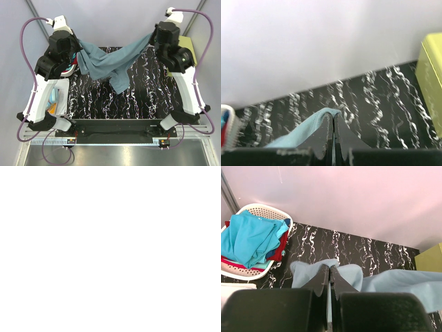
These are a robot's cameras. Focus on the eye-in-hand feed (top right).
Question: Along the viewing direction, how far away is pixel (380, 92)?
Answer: around 72.2 cm

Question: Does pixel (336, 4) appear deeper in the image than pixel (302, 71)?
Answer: nope

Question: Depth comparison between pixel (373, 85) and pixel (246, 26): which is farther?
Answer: pixel (373, 85)

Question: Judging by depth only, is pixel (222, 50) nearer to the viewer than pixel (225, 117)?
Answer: yep

